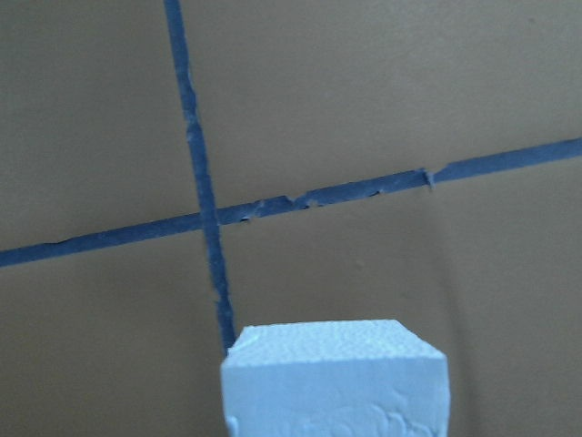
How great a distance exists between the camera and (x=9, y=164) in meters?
0.244

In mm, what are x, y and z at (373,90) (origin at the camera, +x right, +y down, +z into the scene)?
(43, -67, 224)

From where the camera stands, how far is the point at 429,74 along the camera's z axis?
22.2 cm

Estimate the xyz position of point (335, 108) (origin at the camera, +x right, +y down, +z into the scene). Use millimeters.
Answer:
(23, -58, 225)

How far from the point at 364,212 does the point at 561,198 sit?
0.099 meters

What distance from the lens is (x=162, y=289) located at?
0.750 feet

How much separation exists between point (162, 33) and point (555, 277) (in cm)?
24.9

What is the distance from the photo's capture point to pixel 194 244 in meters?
0.229

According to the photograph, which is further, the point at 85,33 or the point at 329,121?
the point at 85,33

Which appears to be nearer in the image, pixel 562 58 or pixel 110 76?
pixel 562 58

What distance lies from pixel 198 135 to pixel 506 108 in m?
0.164

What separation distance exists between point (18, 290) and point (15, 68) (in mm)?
130

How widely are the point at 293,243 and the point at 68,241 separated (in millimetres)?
128

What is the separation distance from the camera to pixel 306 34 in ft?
0.751

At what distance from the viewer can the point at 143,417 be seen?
22.6 centimetres

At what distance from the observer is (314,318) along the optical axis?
221 millimetres

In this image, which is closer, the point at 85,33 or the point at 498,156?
the point at 498,156

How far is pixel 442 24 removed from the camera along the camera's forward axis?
22.3cm

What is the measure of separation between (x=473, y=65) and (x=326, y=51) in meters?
0.077

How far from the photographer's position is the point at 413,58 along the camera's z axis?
8.78 inches

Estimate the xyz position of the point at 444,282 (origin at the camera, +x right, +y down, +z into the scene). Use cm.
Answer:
(7.7, 3.3, 21.4)
